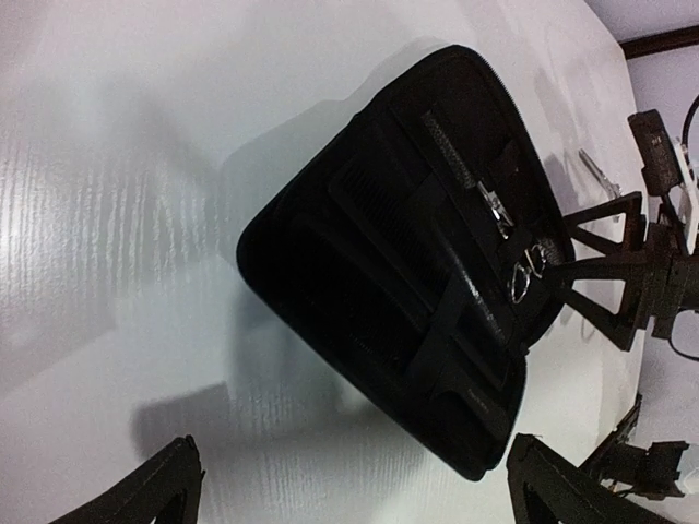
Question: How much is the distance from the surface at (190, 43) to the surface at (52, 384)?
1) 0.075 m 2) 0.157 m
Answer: 2

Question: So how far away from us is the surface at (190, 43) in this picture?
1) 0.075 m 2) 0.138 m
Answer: 2

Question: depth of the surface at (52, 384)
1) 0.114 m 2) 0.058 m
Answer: 1

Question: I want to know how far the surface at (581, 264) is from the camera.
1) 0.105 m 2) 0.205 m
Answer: 2

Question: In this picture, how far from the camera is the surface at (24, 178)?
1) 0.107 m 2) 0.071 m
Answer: 1

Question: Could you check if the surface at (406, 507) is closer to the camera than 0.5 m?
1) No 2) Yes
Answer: 2

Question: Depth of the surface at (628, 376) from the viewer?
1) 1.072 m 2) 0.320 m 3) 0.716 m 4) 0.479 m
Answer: 4

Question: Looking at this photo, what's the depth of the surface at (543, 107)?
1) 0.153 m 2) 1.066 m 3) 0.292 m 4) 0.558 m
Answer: 3

